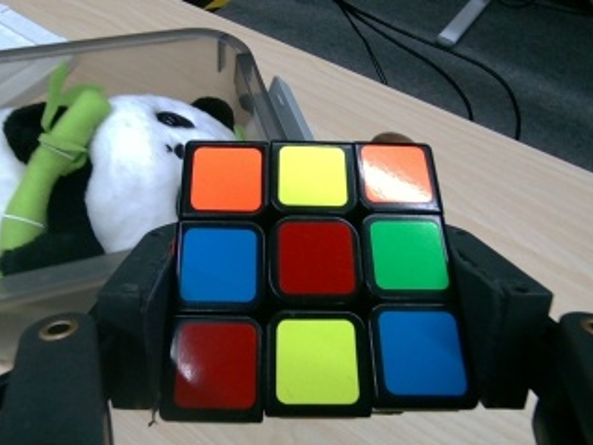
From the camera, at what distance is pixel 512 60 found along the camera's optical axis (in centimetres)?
162.1

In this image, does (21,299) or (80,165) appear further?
(80,165)

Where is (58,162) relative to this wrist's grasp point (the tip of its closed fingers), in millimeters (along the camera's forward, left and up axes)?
(88, 125, 38)

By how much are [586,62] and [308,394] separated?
2066 millimetres

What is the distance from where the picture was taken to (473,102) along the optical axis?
4.783ft

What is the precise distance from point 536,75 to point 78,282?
1837 mm

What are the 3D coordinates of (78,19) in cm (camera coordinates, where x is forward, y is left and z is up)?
(46.0, 26.0, 24.3)

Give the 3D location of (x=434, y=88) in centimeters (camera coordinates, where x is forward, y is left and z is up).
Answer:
(148.2, -49.3, 48.4)

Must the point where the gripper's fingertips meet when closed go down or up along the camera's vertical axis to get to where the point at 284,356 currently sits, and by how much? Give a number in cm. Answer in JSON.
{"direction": "down", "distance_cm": 1.7}

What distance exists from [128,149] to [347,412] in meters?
0.18

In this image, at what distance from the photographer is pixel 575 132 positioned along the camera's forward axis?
1425 mm

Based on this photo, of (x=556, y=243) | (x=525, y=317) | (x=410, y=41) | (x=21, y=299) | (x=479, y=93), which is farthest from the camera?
(x=410, y=41)

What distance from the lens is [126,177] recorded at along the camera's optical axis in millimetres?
201

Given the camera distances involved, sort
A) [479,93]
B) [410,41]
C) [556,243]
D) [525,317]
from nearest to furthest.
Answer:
[525,317] < [556,243] < [479,93] < [410,41]

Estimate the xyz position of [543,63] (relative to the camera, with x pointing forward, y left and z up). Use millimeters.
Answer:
(1631, -960, 618)

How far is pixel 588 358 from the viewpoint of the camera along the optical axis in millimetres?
58

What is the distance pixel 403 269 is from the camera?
0.08m

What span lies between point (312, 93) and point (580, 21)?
1.99 meters

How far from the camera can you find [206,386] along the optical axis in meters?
0.07

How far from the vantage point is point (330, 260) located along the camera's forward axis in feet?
0.26

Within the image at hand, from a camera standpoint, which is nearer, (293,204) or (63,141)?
(293,204)

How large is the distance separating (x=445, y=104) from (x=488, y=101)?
16.6 centimetres

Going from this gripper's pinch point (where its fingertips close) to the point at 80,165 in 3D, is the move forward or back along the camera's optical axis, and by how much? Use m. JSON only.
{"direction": "forward", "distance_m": 0.100}

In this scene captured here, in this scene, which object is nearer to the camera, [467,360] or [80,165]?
[467,360]

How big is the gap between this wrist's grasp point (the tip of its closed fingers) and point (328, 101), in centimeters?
34.2

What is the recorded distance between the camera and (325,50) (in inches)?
60.41
